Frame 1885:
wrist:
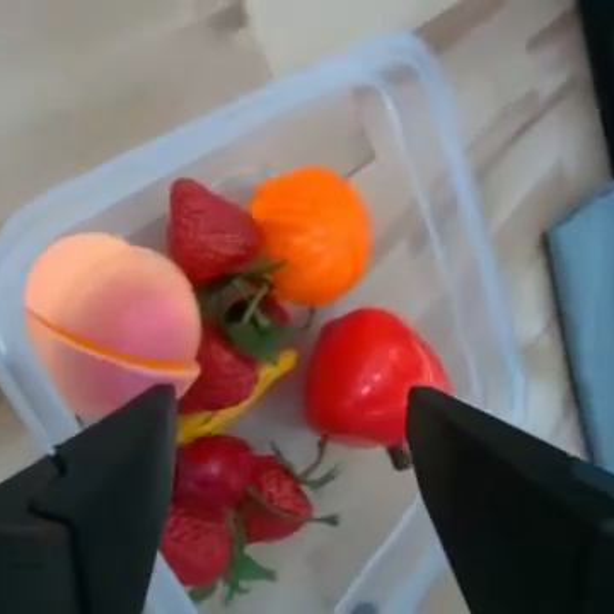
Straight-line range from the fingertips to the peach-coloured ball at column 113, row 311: 5.5 cm.
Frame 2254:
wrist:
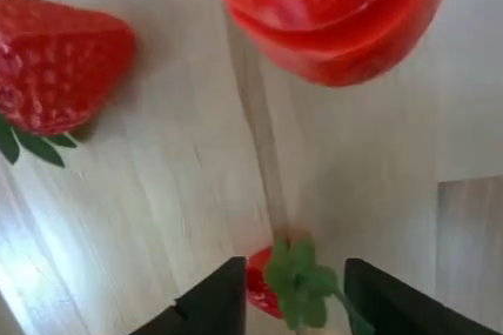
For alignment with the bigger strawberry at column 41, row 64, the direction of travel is left.
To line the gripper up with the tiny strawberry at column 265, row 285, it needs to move 0.9 cm to the left.
